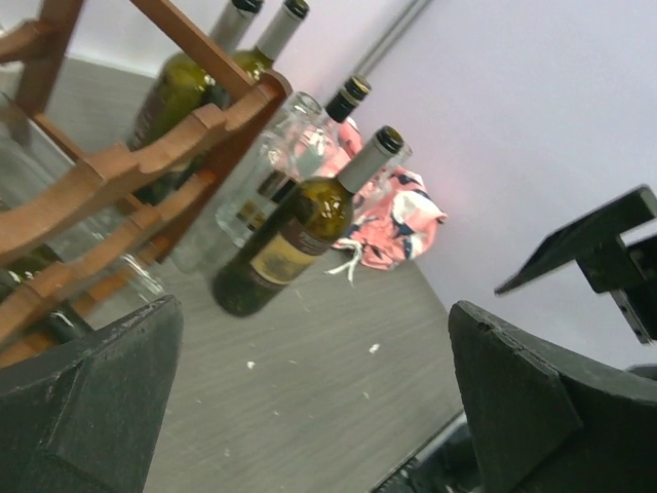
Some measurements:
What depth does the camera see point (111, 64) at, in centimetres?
68.4 centimetres
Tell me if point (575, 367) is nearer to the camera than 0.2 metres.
yes
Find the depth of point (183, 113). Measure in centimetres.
44.8 centimetres
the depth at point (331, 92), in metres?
1.081 metres
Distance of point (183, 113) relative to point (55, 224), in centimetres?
28.3 centimetres
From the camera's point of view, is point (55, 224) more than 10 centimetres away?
yes
